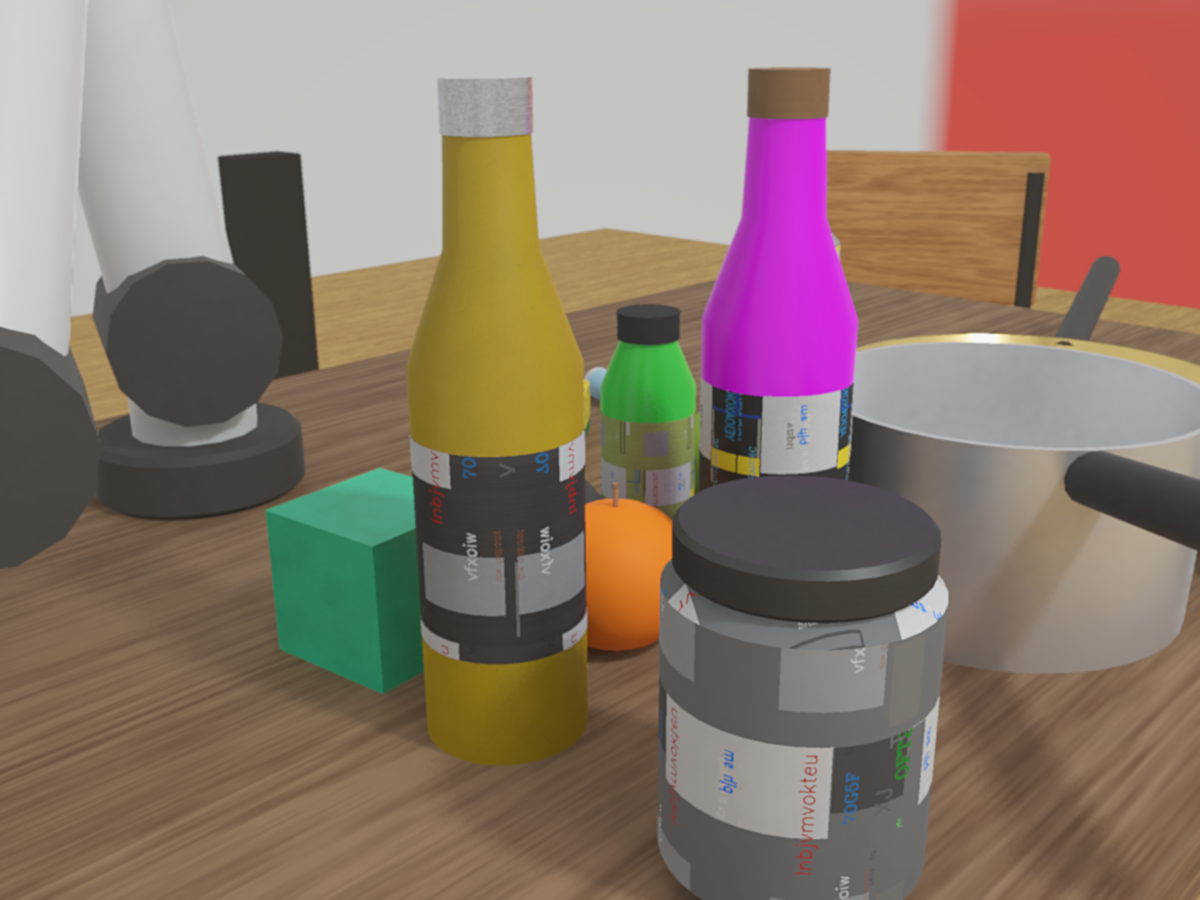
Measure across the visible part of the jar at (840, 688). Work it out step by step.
Actual span ≈ 7.8 cm
Endpoints: (659, 687), (939, 689)
Span in pixels = sqrt((939 - 659)^2 + (689 - 687)^2) = 280 px
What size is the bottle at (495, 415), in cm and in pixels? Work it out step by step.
Actual span ≈ 23.2 cm
Endpoints: (490, 75), (501, 765)
Span in pixels = sqrt((501 - 490)^2 + (765 - 75)^2) = 690 px
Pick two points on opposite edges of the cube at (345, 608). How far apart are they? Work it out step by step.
Actual span ≈ 8.3 cm
Endpoints: (338, 483), (350, 679)
Span in pixels = sqrt((350 - 338)^2 + (679 - 483)^2) = 196 px
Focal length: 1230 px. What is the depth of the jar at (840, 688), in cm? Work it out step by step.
Depth = focal length * actual span / span in pixels = 1230 * 7.8 / 280 = 34.3 cm
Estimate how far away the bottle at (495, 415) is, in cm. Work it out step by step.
Depth = focal length * actual span / span in pixels = 1230 * 23.2 / 690 = 41.4 cm
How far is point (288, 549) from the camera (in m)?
0.493
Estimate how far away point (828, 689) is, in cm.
32.0
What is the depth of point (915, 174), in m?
2.072
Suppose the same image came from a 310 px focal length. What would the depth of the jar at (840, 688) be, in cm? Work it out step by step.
Depth = focal length * actual span / span in pixels = 310 * 7.8 / 280 = 8.6 cm
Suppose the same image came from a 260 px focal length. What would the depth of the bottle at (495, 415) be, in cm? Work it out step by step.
Depth = focal length * actual span / span in pixels = 260 * 23.2 / 690 = 8.7 cm
